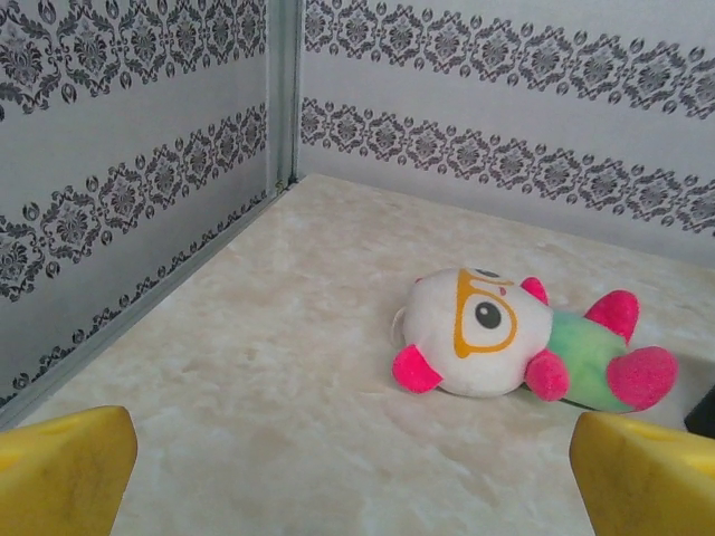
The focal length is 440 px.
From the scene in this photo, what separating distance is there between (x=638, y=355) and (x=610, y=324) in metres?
0.060

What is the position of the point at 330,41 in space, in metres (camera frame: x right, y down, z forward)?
(-0.027, -0.313, 0.594)

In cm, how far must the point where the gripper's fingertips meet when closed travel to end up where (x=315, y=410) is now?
24.8

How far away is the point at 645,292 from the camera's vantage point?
501mm

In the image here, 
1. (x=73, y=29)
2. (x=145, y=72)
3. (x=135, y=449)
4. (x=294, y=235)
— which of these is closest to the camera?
(x=135, y=449)

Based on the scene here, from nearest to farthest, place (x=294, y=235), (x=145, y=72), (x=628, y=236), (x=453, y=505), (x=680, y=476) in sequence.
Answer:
(x=680, y=476)
(x=453, y=505)
(x=145, y=72)
(x=294, y=235)
(x=628, y=236)

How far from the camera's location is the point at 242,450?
29.9 centimetres

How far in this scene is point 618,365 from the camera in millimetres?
311

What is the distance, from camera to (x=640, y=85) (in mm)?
502

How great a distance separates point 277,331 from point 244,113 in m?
0.332

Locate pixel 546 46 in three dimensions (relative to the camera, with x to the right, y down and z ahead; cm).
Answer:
(23.2, -26.6, 51.3)

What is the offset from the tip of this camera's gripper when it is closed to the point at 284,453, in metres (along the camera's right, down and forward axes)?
(-0.046, 0.090, 0.206)

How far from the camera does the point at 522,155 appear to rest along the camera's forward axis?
0.586 meters

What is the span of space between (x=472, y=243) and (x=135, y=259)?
39.1cm

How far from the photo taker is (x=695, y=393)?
1.246 feet

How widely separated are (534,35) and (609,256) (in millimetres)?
287

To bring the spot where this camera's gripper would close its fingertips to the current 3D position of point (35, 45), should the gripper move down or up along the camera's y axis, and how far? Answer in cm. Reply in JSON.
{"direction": "up", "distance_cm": 19.4}

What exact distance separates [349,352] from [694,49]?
19.41 inches

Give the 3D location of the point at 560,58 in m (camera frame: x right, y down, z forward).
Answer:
(0.249, -0.252, 0.515)

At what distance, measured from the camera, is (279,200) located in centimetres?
60.1

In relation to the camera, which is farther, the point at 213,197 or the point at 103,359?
the point at 213,197

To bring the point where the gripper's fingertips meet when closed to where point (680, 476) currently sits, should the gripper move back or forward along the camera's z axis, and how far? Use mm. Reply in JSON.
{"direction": "back", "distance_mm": 29}

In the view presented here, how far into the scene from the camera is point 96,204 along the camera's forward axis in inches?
15.51

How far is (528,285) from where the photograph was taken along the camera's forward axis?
38.6 cm

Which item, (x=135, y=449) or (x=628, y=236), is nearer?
(x=135, y=449)

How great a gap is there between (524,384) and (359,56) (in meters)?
0.466

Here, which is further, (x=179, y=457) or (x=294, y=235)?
(x=294, y=235)
